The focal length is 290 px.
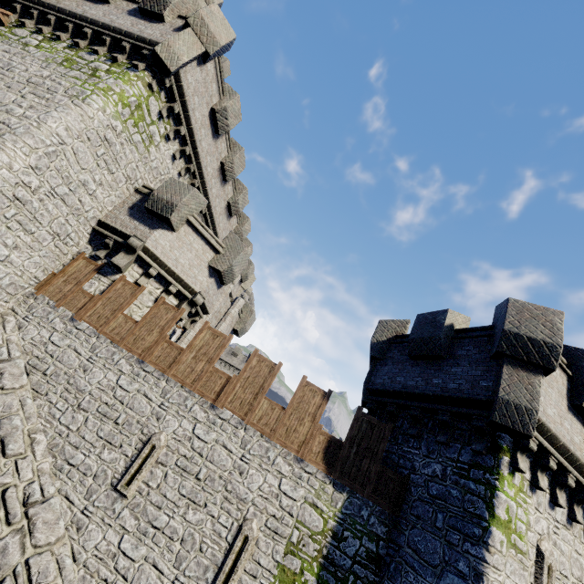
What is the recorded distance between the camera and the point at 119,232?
11773mm

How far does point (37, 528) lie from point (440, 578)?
9755 mm

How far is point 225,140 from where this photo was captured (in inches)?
649

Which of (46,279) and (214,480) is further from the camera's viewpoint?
(46,279)

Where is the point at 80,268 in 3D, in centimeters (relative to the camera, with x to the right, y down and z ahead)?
(-822, -91, 1136)

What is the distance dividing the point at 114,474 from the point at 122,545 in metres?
1.68

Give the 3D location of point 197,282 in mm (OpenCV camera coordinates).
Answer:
(-4238, -430, 13102)

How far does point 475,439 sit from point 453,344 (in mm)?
3043

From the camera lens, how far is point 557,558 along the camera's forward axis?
7.33 metres

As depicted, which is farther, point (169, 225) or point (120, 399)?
point (169, 225)

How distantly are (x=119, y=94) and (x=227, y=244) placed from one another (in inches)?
267

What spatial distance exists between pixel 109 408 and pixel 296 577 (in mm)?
6958

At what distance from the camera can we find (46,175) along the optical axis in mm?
9570

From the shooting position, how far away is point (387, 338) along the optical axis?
40.9 feet

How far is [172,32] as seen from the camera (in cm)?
1177

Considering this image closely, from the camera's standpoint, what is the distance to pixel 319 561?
7547 mm

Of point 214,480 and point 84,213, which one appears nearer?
point 214,480

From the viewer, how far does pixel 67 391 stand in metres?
9.17

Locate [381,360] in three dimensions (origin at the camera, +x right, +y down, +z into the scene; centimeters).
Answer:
(371, 284, 1204)

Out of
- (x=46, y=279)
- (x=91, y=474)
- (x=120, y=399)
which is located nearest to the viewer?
(x=91, y=474)

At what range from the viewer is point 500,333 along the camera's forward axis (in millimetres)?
8219

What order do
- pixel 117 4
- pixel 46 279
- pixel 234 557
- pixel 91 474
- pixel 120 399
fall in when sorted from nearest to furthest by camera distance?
pixel 234 557 < pixel 91 474 < pixel 120 399 < pixel 46 279 < pixel 117 4

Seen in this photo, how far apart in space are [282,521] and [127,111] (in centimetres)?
1466
